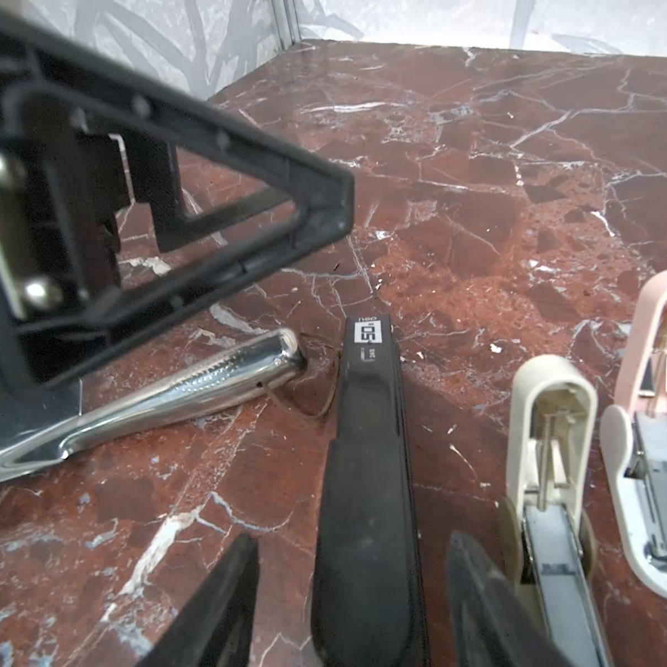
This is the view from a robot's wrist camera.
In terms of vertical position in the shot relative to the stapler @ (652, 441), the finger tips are further down.
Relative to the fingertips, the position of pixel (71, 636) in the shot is lower.
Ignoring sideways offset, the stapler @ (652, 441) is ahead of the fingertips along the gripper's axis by 6 cm.
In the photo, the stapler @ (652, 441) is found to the right of the gripper.
